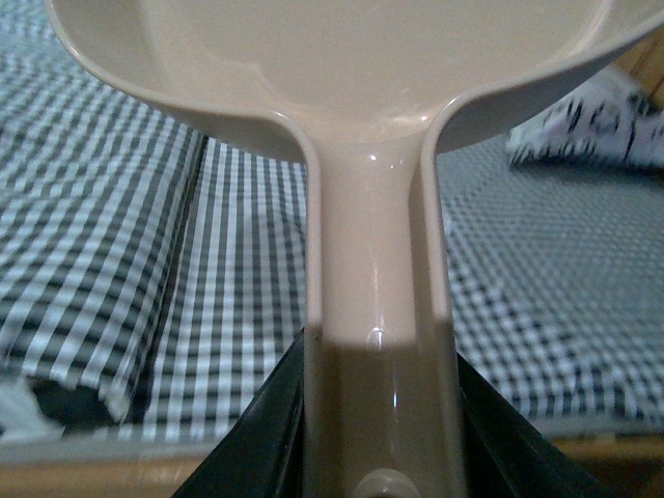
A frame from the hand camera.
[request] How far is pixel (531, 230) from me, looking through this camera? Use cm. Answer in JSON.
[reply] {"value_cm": 69.1}
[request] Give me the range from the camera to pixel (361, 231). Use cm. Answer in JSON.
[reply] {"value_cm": 10.3}
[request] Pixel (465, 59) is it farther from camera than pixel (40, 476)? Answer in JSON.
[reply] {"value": false}
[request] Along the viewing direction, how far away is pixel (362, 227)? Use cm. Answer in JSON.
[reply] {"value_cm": 10.4}
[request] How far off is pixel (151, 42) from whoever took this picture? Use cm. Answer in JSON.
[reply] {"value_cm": 18.3}
